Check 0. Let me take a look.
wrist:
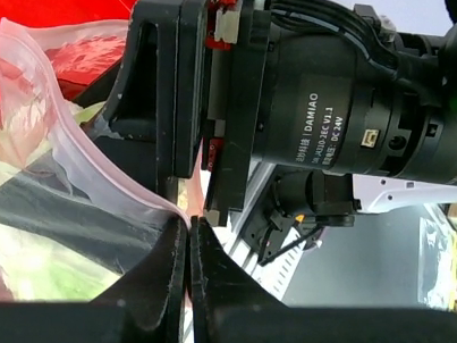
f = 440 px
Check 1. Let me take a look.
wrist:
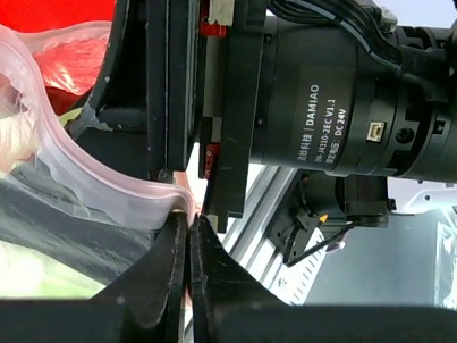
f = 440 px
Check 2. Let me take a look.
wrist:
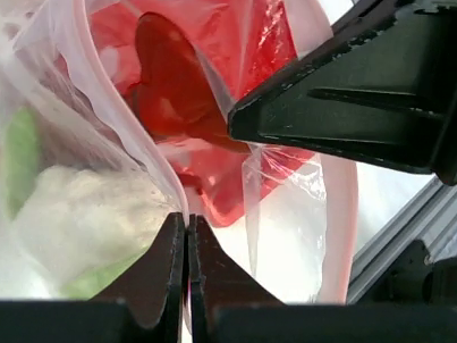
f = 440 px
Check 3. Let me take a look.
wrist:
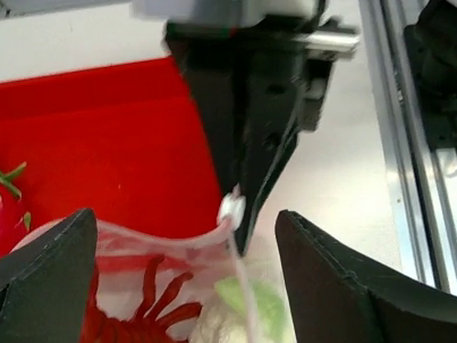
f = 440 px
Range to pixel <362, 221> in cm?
54.1
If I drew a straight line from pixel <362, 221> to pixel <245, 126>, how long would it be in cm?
37.3
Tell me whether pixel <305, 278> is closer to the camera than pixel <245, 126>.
Yes.
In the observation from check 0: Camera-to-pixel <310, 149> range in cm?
16.5
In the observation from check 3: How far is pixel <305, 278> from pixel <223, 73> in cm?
9.3
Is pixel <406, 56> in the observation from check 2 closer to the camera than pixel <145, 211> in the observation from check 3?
Yes.
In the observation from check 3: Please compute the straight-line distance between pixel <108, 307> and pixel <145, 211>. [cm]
12.9
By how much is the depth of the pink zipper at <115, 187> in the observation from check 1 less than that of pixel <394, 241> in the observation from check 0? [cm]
70.6
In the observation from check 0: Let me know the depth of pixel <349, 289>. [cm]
74.3
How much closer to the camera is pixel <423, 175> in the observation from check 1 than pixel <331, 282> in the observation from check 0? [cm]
55.0
